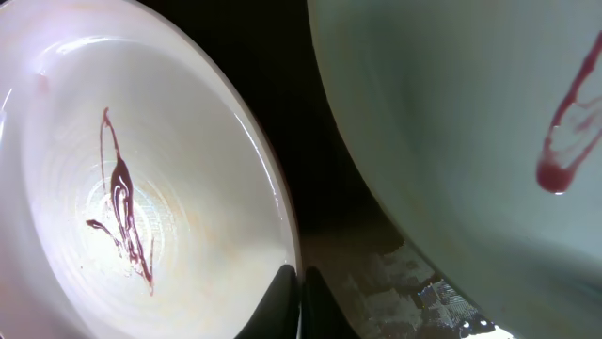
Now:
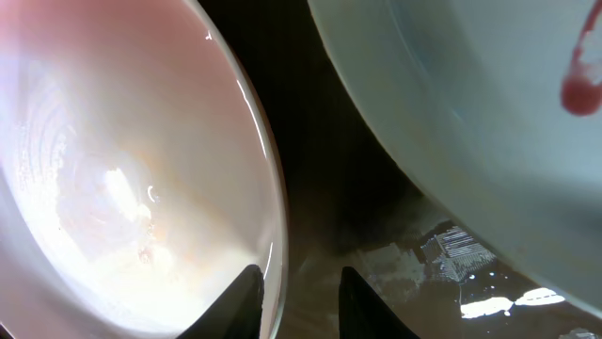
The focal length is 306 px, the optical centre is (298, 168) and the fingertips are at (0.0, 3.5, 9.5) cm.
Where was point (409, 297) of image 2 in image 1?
[407, 338]
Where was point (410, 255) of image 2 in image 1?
[408, 300]
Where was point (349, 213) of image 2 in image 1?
[353, 259]
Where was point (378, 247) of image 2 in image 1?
[379, 291]
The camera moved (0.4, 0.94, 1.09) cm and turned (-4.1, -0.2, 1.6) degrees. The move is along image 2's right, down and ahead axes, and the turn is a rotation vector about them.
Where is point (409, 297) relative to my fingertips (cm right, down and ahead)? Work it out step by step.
In image 1: (407, 338)
Lens distortion: small, but there's too little parallax to triangulate reliably
Estimated depth ~ 10.3 cm
Right of the camera = (x - centre x) * depth / focal length = (409 - 298) * 10.3 / 306 = 3.7 cm
Down from the camera = (y - centre y) * depth / focal length = (297 - 168) * 10.3 / 306 = 4.3 cm
Offset = (right, down, depth) - fingertips = (3.7, 4.3, 10.3) - (0.0, 3.5, 9.5) = (3.7, 0.8, 0.8) cm
Between the fingers? maybe
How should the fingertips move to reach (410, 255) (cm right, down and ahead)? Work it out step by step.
In image 1: (408, 300)
Lens distortion: small
Without the rotation = (408, 300) rotated by (4.1, 0.2, -1.6) degrees = (409, 272)
Shift in y = 272 - 255 = 17 px
Pixels from centre = 272 - 168 = 104 px
Depth = (focal length * move down - pixels from centre * move ahead) / shift = (306 * 0.94 - 104 * 1.09) / 17 = (287.64 - 113.36) / 17 = 174.28 / 17 = 10.3 cm
Right of the camera = (x - centre x) * depth / focal length = (410 - 298) * 10.3 / 306 = 3.8 cm
Down from the camera = (y - centre y) * depth / focal length = (255 - 168) * 10.3 / 306 = 2.9 cm
Offset = (right, down, depth) - fingertips = (3.8, 2.9, 10.3) - (0.0, 3.5, 9.5) = (3.8, -0.6, 0.8) cm
Between the fingers? maybe
